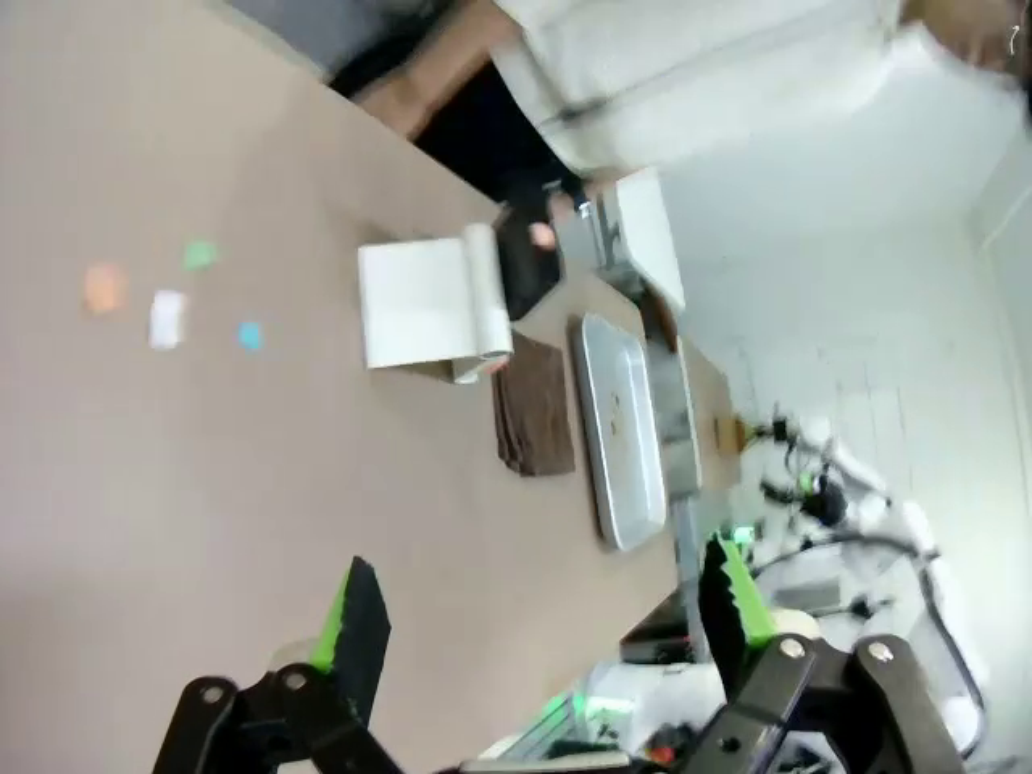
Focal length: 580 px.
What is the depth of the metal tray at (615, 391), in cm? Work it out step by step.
Actual size ≈ 36.5 cm
Opposite edges: (603, 320), (638, 543)
Apparent size = sqrt((638 - 603)^2 + (543 - 320)^2) = 226 px
Depth = focal length * actual size / apparent size = 580 * 36.5 / 226 = 93.7 cm
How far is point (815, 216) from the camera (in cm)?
379.3
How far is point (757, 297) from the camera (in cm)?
423.6
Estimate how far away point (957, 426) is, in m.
3.265
